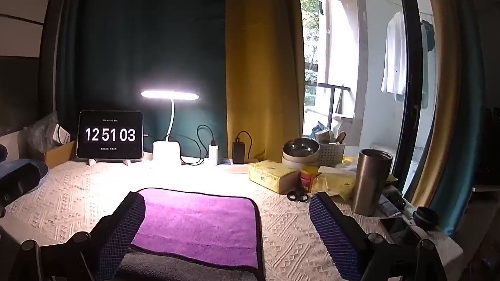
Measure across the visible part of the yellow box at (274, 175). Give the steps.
Physical size ~ 15.1 cm
Edges: (249, 165), (296, 185)
Size in the image = sqrt((296 - 249)**2 + (185 - 165)**2) = 51 px
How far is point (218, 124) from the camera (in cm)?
74.5
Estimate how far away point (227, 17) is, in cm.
65.4
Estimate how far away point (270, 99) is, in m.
0.682
